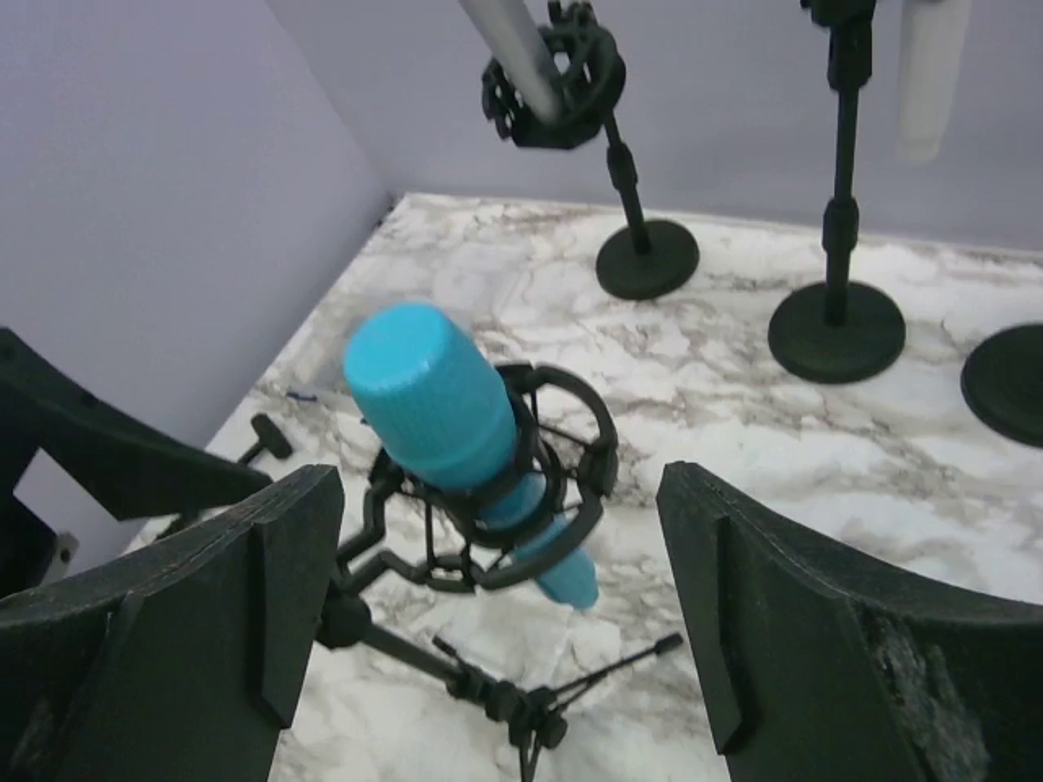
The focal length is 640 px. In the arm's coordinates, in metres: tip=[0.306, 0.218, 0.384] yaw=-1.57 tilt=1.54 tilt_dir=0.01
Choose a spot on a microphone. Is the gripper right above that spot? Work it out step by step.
Microphone: at (426, 386)
Going straight down, the gripper lands at: (698, 745)
Error right in the image ~ -0.026 m
Error up in the image ~ 0.039 m
Image right, in the arm's axes = (cos(yaw), sin(yaw)) = (cos(-1.57), sin(-1.57)) = (0.001, -1.000)
Image up, in the arm's axes = (-sin(yaw), cos(yaw)) = (1.000, 0.001)
Move = error right * image right + error up * image up = -0.026 * (0.001, -1.000) + 0.039 * (1.000, 0.001) = (0.039, 0.026) m
New position = tip + move = (0.306, 0.218) + (0.039, 0.026) = (0.345, 0.244) m
Distance to move = sqrt(0.039**2 + 0.026**2) = 0.047 m
Lined up (within 0.02 m)? 0.047 >= 0.02, so no
